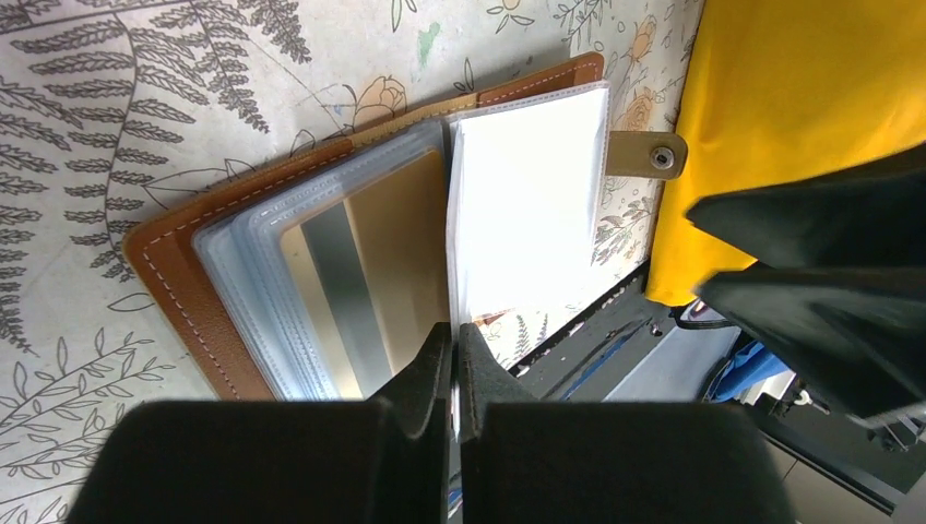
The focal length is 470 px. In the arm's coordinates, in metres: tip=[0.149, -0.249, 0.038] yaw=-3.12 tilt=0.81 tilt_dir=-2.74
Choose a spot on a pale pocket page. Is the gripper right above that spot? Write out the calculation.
Pale pocket page: at (524, 207)
Where the gripper would land: (428, 304)
Error right in the picture: about 0.043 m
Error up in the picture: about 0.023 m
Picture right, in the arm's axes = (cos(yaw), sin(yaw)) = (cos(-3.12), sin(-3.12)) = (-1.000, -0.022)
Picture up, in the arm's axes = (-sin(yaw), cos(yaw)) = (0.022, -1.000)
Move = error right * picture right + error up * picture up = 0.043 * (-1.000, -0.022) + 0.023 * (0.022, -1.000) = (-0.042, -0.024) m
Goal = tip + move = (0.149, -0.249) + (-0.042, -0.024) = (0.107, -0.273) m
Length of the move = sqrt((-0.042)^2 + (-0.024)^2) = 0.048 m
Lined up (within 0.02 m)? 0.048 >= 0.02, so no
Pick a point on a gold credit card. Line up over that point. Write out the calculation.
Gold credit card: at (371, 284)
Where the gripper would land: (428, 304)
Error right in the picture: about -0.021 m
Error up in the picture: about 0.019 m
Picture right, in the arm's axes = (cos(yaw), sin(yaw)) = (cos(-3.12), sin(-3.12)) = (-1.000, -0.022)
Picture up, in the arm's axes = (-sin(yaw), cos(yaw)) = (0.022, -1.000)
Move = error right * picture right + error up * picture up = -0.021 * (-1.000, -0.022) + 0.019 * (0.022, -1.000) = (0.021, -0.019) m
Goal = tip + move = (0.149, -0.249) + (0.021, -0.019) = (0.170, -0.268) m
Length of the move = sqrt(0.021^2 + (-0.019)^2) = 0.028 m
Lined up before moving (within 0.02 m)? 0.028 >= 0.02, so no
